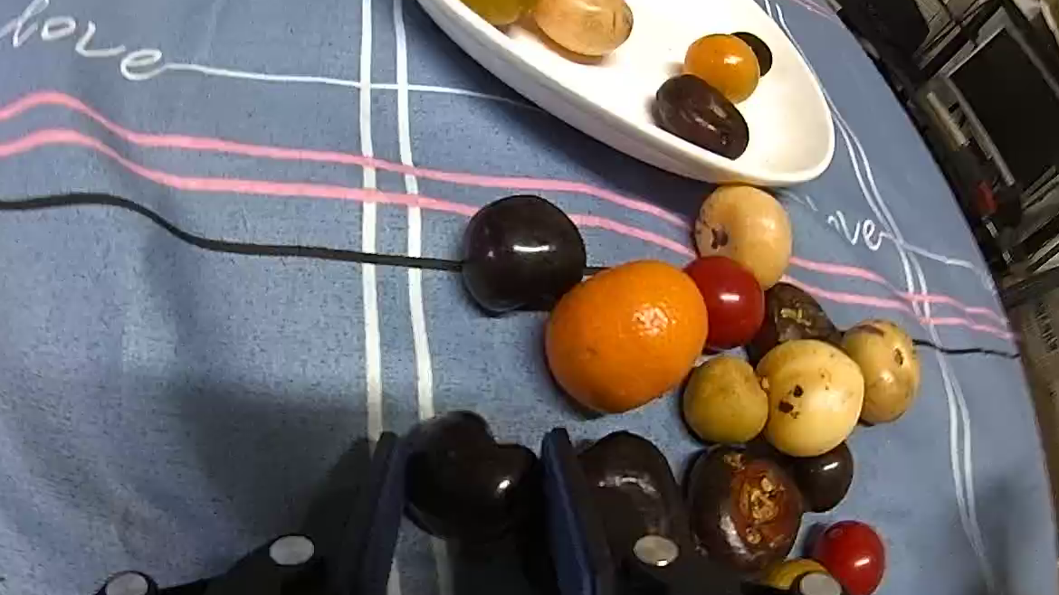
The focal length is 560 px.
<question>Which of the glossy dark purple plum or the round orange at (625, 335) leaves more empty space between itself and the top of the image? Return JSON.</question>
<answer>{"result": "the glossy dark purple plum"}</answer>
<question>In OpenGL-style texture coordinates with v = 0 at the bottom of the image, which has the smaller v, the round orange at (625, 335) or the glossy dark purple plum? Return JSON.</question>
<answer>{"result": "the glossy dark purple plum"}</answer>
<question>Taking x to grow rightward, would the offset dx = x_object - x_centre for the oval white ceramic plate at (788, 157) be positive or negative? Return JSON.</question>
<answer>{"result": "positive"}</answer>
